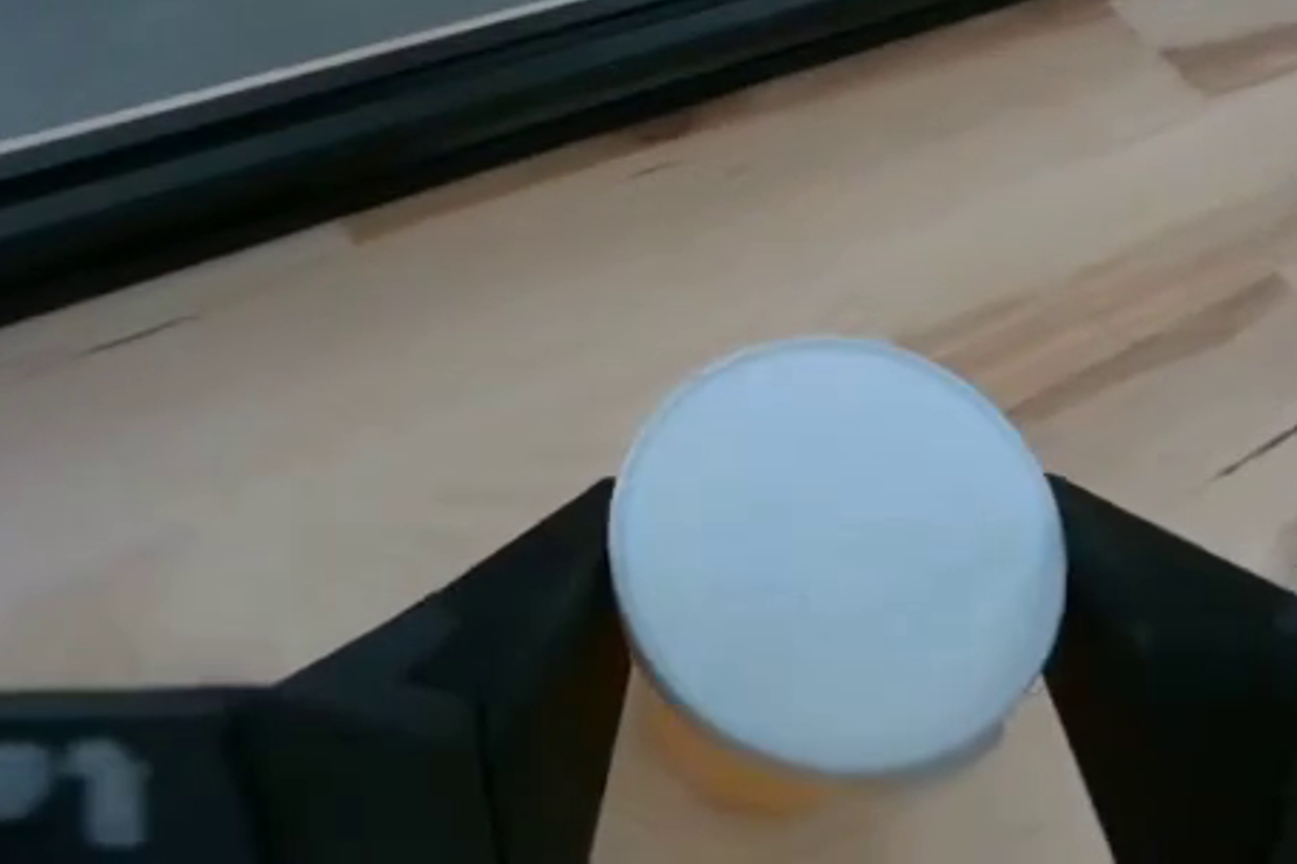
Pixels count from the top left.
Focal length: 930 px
The real width of the white cap is roughly 4.3 cm.
The distance between the lens and the white cap is 8.6 cm.
